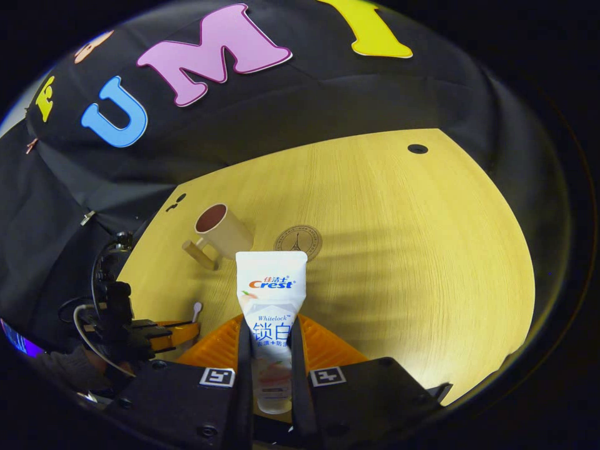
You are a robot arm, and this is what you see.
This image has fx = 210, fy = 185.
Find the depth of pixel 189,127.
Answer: 49.8cm
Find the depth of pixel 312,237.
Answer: 34.2cm
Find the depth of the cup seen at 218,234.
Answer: 32.5cm
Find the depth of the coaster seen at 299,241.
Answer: 34.7cm
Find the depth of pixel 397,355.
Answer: 16.7cm
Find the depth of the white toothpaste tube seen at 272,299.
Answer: 12.2cm
